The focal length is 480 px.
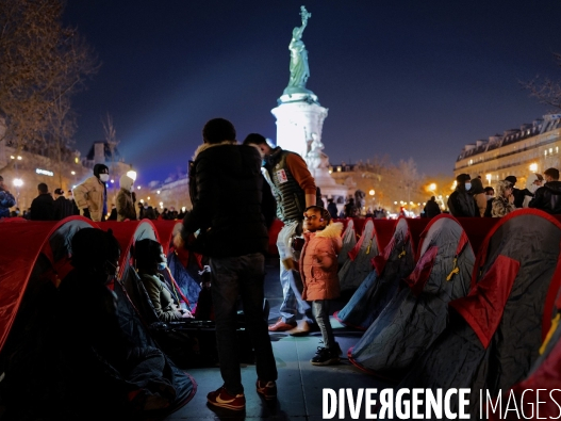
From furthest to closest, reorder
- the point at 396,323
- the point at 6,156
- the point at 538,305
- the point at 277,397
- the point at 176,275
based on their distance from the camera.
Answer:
the point at 6,156, the point at 176,275, the point at 396,323, the point at 277,397, the point at 538,305

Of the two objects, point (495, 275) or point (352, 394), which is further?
point (352, 394)

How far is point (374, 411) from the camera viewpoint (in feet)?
11.8

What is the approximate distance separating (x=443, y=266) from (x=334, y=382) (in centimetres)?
140

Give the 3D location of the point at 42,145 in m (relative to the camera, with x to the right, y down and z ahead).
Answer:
(-17.08, -4.65, 34.36)

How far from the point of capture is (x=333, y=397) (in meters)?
3.82

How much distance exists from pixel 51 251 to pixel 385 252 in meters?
4.00

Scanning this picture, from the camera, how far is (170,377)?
397 cm

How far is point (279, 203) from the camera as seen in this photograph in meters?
5.84

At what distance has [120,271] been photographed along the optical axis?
486 cm

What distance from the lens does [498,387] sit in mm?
3001

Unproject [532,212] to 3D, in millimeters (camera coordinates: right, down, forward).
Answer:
(1643, 14, 3127)

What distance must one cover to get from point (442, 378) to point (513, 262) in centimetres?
97

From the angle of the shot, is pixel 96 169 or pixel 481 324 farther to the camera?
pixel 96 169

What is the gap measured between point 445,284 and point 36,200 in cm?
849

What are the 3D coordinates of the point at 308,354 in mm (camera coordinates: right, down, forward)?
(289, 1503, 5016)

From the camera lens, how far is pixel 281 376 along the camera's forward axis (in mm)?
4344

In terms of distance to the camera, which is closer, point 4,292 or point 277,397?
point 4,292

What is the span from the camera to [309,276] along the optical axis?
497 cm

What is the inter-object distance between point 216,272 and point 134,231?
7.43ft

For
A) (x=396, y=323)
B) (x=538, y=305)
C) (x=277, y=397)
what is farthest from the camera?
(x=396, y=323)

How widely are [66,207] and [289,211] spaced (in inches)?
287

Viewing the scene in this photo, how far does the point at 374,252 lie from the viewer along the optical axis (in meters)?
7.61
